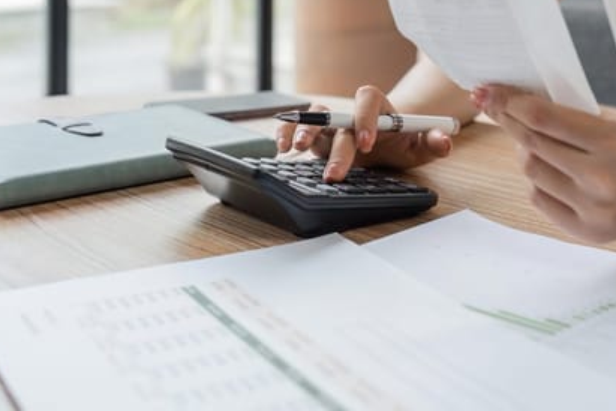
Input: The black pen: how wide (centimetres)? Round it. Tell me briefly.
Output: Roughly 1 cm.
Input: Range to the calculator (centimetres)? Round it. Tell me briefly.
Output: Maybe 106 cm.
